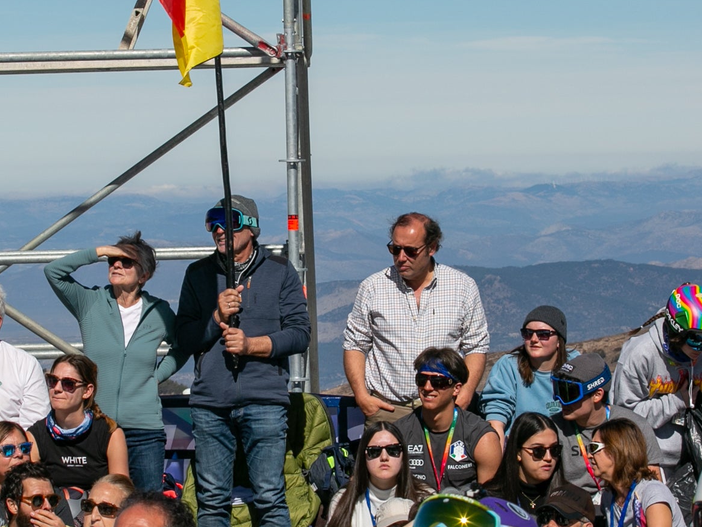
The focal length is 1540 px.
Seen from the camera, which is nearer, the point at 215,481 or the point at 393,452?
the point at 393,452

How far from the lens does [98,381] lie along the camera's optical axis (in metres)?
8.01

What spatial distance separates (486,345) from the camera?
8468mm

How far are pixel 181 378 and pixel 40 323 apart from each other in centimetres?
549

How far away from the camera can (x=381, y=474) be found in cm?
673

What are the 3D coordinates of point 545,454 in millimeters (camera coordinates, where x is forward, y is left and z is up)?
(6710, -837, -823)

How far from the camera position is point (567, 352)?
330 inches

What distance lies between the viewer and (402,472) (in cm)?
681

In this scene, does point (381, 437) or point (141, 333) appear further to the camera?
point (141, 333)

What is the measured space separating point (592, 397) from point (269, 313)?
1739 mm

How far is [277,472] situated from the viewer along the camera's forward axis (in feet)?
26.3

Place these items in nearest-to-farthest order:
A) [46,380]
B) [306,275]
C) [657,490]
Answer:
1. [657,490]
2. [46,380]
3. [306,275]

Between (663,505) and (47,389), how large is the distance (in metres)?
3.21

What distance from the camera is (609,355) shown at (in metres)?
22.0

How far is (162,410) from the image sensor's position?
8.84 meters

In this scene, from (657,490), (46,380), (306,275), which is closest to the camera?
(657,490)

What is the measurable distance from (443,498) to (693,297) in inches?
179

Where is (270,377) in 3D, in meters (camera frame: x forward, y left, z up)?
(8.04, 0.43, -0.59)

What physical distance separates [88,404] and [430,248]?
80.5 inches

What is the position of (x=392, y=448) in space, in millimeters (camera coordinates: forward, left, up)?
(6723, -175, -801)

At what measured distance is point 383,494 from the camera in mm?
6765

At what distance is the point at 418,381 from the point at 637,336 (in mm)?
1535

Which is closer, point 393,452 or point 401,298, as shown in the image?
point 393,452
